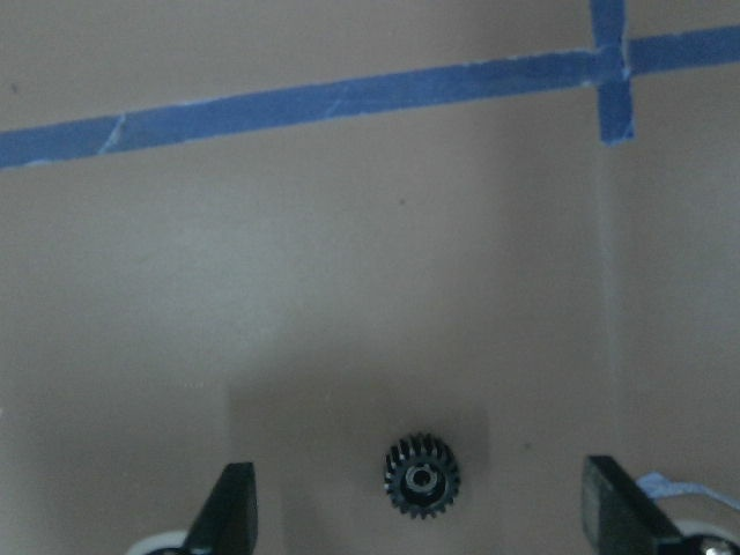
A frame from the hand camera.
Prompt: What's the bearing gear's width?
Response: I'd put it at 0.9 inches.

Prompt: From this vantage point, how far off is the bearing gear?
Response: Somewhere near 6.2 inches.

